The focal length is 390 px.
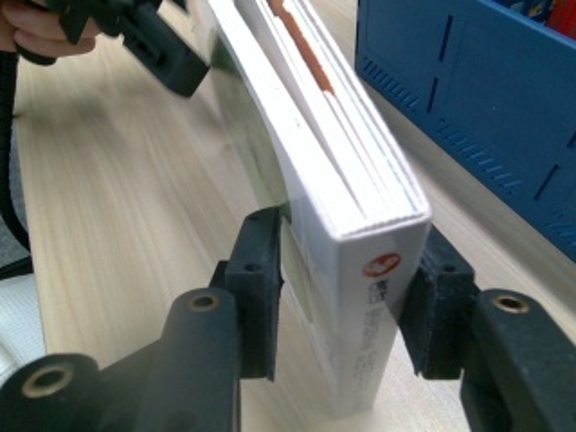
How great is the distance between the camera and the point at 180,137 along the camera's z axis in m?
0.272

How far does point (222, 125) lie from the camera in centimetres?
27.6

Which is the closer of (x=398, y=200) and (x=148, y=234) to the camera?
(x=398, y=200)

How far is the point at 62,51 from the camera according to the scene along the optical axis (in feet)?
0.834

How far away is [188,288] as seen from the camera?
0.652 ft

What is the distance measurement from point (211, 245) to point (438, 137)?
15.2 cm

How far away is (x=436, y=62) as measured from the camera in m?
0.214

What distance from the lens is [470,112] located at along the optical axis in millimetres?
206

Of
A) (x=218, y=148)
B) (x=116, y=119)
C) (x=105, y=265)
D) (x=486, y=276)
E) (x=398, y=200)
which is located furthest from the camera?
(x=116, y=119)

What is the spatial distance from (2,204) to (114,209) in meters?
0.160

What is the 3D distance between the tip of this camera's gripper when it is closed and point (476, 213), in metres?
0.134

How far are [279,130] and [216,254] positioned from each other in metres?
0.148

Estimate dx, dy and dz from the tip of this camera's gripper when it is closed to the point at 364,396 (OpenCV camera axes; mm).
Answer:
(15, 56, 22)

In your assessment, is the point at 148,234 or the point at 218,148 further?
the point at 218,148

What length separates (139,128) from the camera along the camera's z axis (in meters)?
0.284

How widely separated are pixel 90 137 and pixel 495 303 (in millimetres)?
287

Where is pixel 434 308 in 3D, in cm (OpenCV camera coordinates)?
(2.8, 1.8, 7.4)

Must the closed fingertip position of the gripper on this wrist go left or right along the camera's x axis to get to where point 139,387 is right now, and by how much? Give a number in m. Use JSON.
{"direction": "left", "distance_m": 0.034}

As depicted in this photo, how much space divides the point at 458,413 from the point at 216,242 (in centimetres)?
13.9

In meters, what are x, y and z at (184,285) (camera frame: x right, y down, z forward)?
(-0.052, 0.035, 0.200)

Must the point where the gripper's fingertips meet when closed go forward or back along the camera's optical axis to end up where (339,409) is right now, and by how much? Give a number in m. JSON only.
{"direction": "forward", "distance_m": 0.027}

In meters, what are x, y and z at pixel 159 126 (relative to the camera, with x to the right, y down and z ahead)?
(-0.092, -0.064, 0.282)

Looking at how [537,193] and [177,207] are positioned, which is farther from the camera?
[177,207]

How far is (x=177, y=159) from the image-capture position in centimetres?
25.9

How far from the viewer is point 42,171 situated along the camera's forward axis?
26.5 centimetres

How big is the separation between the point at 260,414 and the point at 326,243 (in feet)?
0.409

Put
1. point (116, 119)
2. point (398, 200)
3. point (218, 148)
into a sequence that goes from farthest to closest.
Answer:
point (116, 119)
point (218, 148)
point (398, 200)
